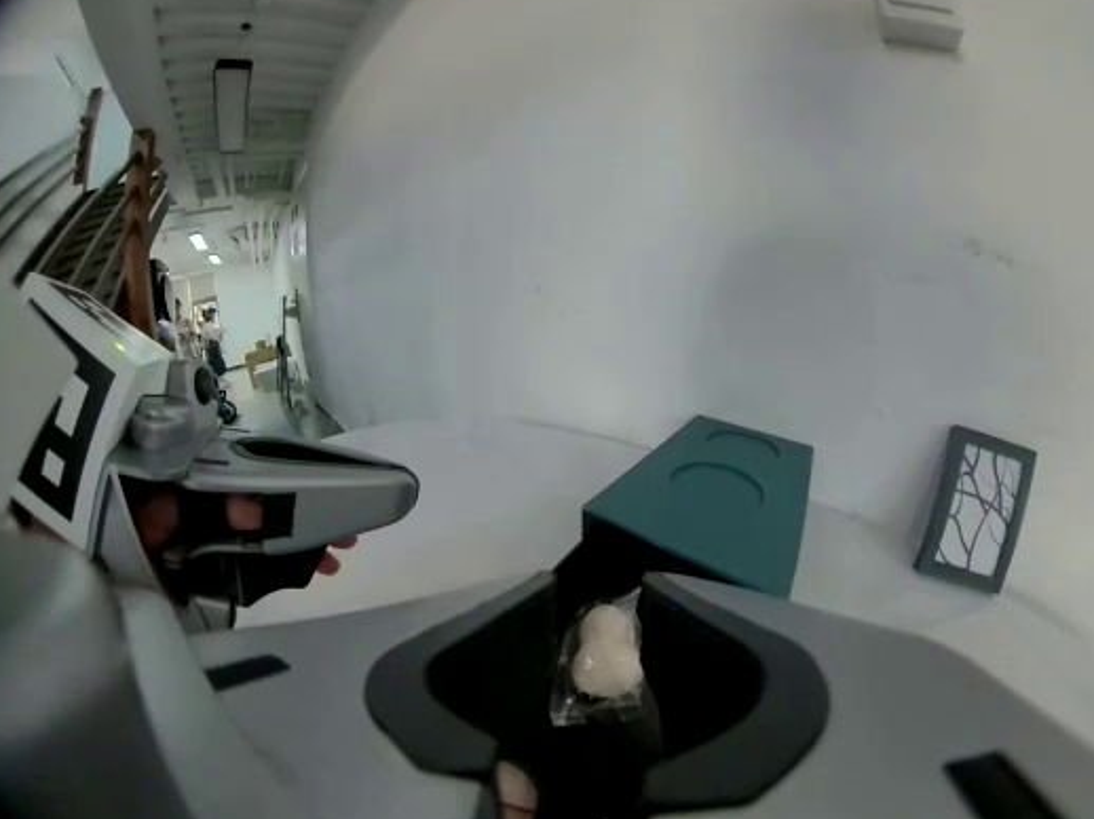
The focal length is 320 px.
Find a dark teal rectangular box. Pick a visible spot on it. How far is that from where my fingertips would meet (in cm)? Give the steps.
Where the fingertips would meet: pixel (574, 564), depth ≈ 10.7 cm
Dark teal rectangular box: pixel (708, 497), depth ≈ 24.5 cm
Ahead = object depth - fingertip depth = 24.5 - 10.7 = 13.8 cm
Right of the fingertips ≈ 9.9 cm
Down from the fingertips ≈ 1.3 cm
Straight-line distance = √(ahead² + right² + down²) = √(13.8² + 9.9² + 1.3²) = 17.0 cm
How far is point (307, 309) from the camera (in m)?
1.92
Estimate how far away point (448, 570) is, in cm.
24.8
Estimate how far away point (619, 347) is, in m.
0.45
